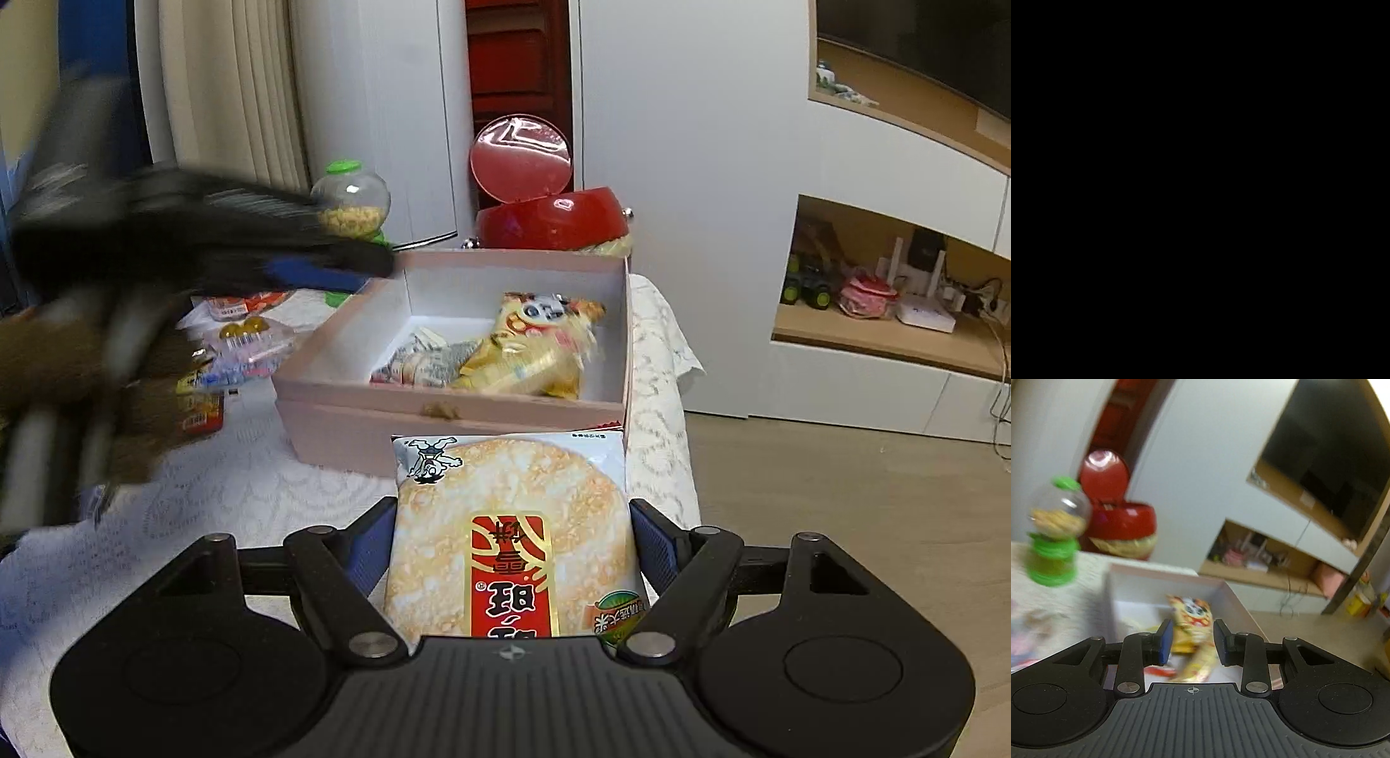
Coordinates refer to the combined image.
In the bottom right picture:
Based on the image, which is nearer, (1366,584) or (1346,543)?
(1346,543)

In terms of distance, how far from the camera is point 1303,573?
1963 mm

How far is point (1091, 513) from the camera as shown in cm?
57.0

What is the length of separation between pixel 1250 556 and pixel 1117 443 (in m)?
1.133

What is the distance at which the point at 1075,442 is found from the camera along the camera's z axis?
49.8cm

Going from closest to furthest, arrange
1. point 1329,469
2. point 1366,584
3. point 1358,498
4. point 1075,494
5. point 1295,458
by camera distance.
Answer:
point 1075,494, point 1295,458, point 1329,469, point 1358,498, point 1366,584

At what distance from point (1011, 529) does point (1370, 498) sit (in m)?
2.500

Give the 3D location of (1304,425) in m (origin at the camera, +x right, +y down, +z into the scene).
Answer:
(0.617, -0.834, 0.965)

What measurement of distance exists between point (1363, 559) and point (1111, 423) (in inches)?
95.62

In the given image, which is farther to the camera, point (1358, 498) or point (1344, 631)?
point (1344, 631)

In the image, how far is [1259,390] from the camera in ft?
2.163

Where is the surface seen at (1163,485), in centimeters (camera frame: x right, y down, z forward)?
(-13.9, -32.2, 79.6)

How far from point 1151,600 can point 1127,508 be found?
1.276 ft

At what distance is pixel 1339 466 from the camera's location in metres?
1.224

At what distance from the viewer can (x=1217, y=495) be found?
2.961ft

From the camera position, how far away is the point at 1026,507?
0.492 metres

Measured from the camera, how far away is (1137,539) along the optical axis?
0.618 meters
